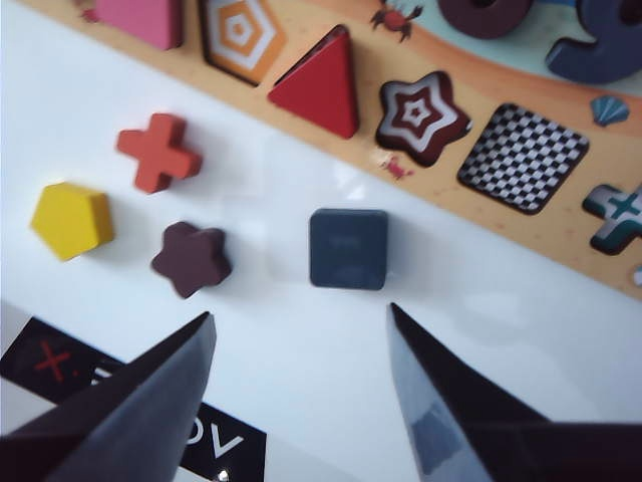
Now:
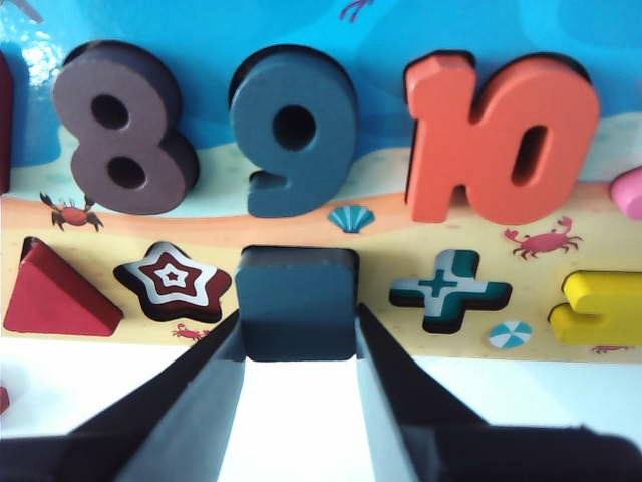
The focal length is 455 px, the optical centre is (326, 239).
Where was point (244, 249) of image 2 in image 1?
[502, 105]
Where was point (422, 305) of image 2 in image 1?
[603, 219]
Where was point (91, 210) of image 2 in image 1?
[412, 21]
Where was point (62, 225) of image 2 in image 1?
[377, 25]
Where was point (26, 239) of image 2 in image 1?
[338, 26]
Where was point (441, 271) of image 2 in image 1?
[635, 195]
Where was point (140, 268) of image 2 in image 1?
[397, 94]
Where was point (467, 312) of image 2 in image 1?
[636, 239]
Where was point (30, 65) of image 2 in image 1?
out of view
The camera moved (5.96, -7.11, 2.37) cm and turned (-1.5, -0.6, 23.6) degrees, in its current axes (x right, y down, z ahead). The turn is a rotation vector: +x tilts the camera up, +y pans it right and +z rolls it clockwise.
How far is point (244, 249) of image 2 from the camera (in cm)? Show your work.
In image 1: (502, 105)
Lens distortion: small
With the camera's turn undone = (502, 105) rotated by (1.5, 0.6, -23.6) degrees = (437, 31)
Shift in y = 31 - 249 = -218 px
Pixels from centre = 31 - 239 = -208 px
Depth = (focal length × move down - pixels from centre × move ahead) / shift = (455 × (-7.11) - (-208) × 2.37) / (-218) = (-3235.05 - (-492.96)) / (-218) = -2742.09 / (-218) = 12.6 cm
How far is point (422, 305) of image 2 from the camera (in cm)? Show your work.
In image 1: (603, 219)
Lens distortion: small
With the camera's turn undone = (603, 219) rotated by (1.5, 0.6, -23.6) degrees = (577, 96)
Shift in y = 96 - 305 = -209 px
Pixels from centre = 96 - 239 = -143 px
Depth = (focal length × move down - pixels from centre × move ahead) / shift = (455 × (-7.11) - (-143) × 2.37) / (-209) = (-3235.05 - (-338.91)) / (-209) = -2896.14 / (-209) = 13.9 cm
